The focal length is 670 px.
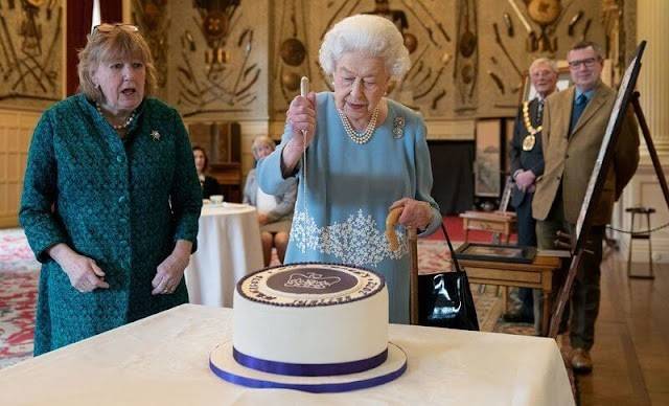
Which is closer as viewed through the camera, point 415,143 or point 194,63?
point 415,143

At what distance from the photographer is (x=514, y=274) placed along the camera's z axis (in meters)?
3.45

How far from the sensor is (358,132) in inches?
72.5

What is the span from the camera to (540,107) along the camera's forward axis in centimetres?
448

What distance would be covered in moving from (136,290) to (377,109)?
2.91 ft

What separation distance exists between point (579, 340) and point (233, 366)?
3.05m

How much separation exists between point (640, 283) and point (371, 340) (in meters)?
5.73

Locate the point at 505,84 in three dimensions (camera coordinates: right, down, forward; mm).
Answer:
(3407, -2365, 13297)

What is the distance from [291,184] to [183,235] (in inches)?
18.8

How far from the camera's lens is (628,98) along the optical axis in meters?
2.66

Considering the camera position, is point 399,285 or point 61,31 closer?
point 399,285

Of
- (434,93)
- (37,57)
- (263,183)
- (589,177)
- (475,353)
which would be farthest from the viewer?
(434,93)

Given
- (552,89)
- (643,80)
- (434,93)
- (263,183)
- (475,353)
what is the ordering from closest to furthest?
(475,353)
(263,183)
(552,89)
(643,80)
(434,93)

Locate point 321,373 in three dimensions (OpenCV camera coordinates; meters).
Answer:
(-0.02, 0.27, 1.05)

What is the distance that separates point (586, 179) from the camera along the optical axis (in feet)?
12.2

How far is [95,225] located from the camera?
6.27 feet

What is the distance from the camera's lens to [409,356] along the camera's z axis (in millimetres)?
1229

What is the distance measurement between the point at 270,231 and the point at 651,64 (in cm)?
479

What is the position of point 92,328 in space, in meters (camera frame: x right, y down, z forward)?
(-0.70, 0.36, 1.92)

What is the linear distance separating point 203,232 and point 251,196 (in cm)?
149

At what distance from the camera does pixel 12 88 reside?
36.3 feet

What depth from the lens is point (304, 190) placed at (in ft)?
5.93
